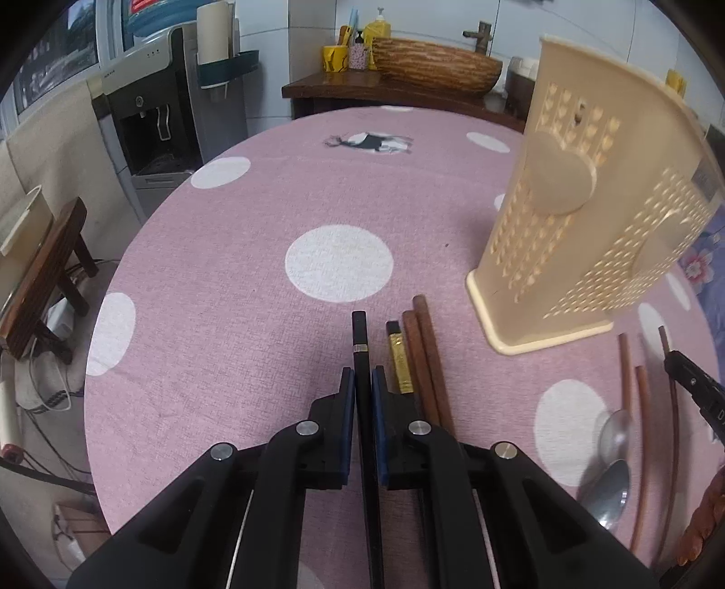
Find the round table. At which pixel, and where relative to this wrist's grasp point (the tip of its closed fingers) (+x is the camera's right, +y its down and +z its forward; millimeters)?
(226, 254), offset (-97, -70, 49)

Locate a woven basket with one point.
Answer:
(435, 64)

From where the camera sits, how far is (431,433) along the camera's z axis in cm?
7.0

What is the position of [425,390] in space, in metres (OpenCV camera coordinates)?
(0.030, 0.042, 0.128)

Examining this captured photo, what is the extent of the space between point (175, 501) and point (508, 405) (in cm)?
15.0

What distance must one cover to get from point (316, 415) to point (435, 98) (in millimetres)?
707

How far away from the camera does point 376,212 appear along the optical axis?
0.21 metres

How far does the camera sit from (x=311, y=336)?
148 mm

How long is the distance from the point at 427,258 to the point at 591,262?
0.377 feet

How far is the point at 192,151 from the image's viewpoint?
540 mm

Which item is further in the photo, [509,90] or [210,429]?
[509,90]

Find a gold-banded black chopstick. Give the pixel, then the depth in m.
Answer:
(398, 358), 0.136 m

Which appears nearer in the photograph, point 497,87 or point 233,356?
point 233,356

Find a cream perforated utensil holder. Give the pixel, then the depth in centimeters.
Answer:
(589, 218), 7.0 centimeters

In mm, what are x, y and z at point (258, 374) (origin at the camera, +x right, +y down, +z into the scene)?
(-54, 36, 133)

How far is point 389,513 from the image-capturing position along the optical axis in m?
0.10

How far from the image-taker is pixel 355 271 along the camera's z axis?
176 millimetres

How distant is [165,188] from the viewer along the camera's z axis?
0.61 meters

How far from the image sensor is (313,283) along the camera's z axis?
0.17m

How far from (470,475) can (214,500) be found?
0.06 m
